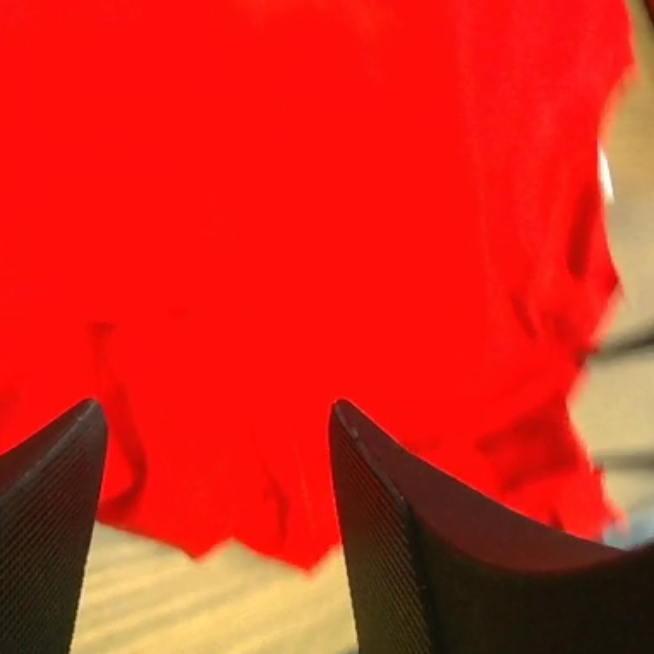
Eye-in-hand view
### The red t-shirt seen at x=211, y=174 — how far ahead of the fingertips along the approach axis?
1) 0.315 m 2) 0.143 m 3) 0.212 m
2)

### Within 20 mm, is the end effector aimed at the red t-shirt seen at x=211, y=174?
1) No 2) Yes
1)

